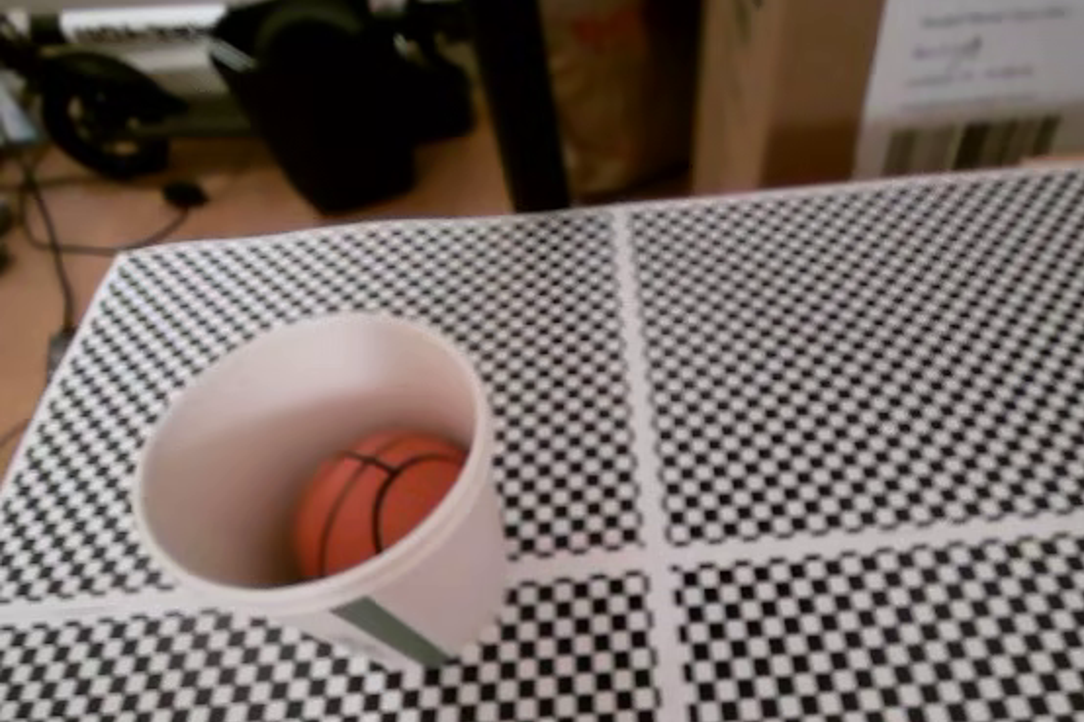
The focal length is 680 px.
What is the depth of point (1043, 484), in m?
0.272
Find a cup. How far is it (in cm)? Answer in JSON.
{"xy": [421, 597], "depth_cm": 18.2}
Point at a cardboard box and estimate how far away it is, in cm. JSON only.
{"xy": [1018, 57], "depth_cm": 50.5}
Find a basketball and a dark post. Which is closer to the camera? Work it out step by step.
Basketball: pixel (376, 507), depth ≈ 19.8 cm
Dark post: pixel (513, 77), depth ≈ 32.2 cm
Compare the depths: 19.8 < 32.2
Answer: basketball
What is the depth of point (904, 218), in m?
0.359
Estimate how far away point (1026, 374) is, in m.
0.302
